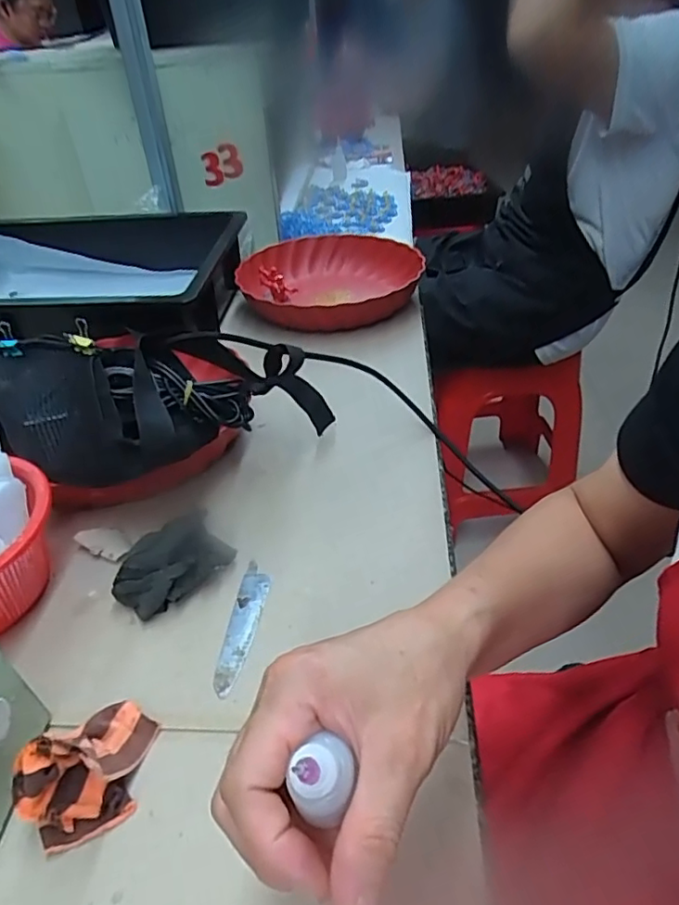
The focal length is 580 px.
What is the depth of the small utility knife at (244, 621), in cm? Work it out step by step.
Edges: (260, 571), (219, 699)
Physical size across the view ~ 9.1 cm
Size in the image = sqrt((260 - 219)**2 + (699 - 571)**2) = 134 px
Distance from the camera = focal length * physical size / size in the image = 580 * 9.1 / 134 = 39.4 cm
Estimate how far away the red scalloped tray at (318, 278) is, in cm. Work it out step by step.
Edges: (235, 272), (423, 272)
Physical size across the view ~ 25.6 cm
Size in the image = 423 - 235 = 188 px
Distance from the camera = focal length * physical size / size in the image = 580 * 25.6 / 188 = 79.0 cm
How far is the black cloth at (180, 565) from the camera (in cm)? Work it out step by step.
Edges: (114, 598), (205, 523)
Physical size across the view ~ 8.6 cm
Size in the image = sqrt((205 - 114)**2 + (598 - 523)**2) = 118 px
Distance from the camera = focal length * physical size / size in the image = 580 * 8.6 / 118 = 42.3 cm
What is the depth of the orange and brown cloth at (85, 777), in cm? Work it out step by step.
Edges: (12, 802), (159, 728)
Physical size across the view ~ 8.7 cm
Size in the image = sqrt((159 - 12)**2 + (802 - 728)**2) = 165 px
Distance from the camera = focal length * physical size / size in the image = 580 * 8.7 / 165 = 30.6 cm
